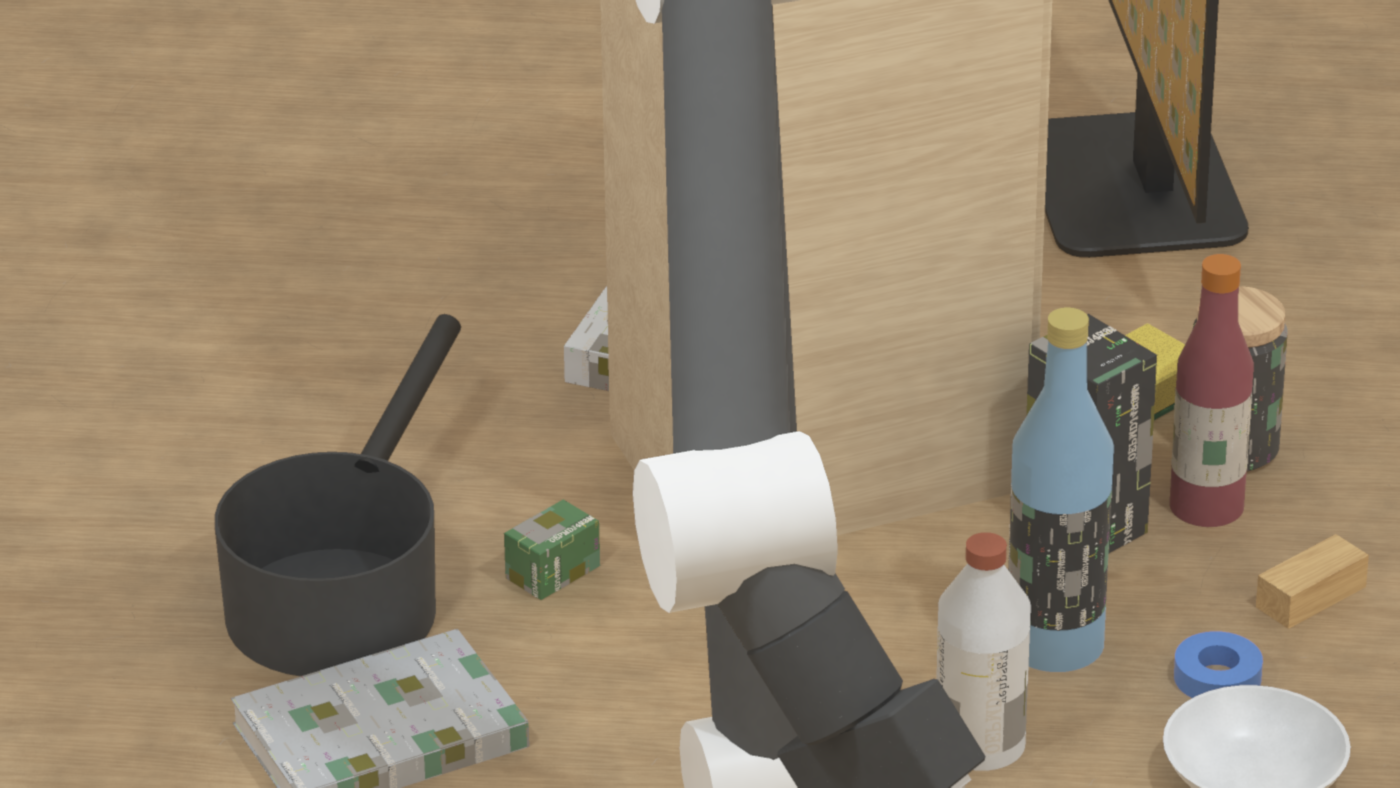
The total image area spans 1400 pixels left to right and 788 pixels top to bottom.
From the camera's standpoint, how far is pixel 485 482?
158.77 inches

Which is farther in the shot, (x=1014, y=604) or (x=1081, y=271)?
(x=1081, y=271)

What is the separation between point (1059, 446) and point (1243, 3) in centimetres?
105.7

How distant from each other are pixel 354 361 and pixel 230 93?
18.02 inches

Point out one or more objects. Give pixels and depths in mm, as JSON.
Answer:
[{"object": "box", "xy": [552, 549], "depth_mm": 3884}, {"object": "pot", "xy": [334, 544], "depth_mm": 3950}]

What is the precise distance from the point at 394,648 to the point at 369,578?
0.067 m

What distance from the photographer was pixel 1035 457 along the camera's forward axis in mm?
3720

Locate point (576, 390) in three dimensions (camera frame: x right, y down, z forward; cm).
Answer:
(-10.3, -0.3, 414.0)

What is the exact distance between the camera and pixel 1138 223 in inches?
170.33

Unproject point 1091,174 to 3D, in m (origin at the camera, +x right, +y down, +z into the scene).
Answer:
(0.346, -0.194, 4.393)

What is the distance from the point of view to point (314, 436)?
4088 millimetres

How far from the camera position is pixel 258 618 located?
3.807m

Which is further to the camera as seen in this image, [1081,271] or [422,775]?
[1081,271]

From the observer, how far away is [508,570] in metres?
3.916

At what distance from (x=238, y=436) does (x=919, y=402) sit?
57.7 centimetres

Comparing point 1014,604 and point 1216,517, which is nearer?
point 1014,604

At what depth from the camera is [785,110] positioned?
12.220 feet

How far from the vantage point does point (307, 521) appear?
393.4 centimetres
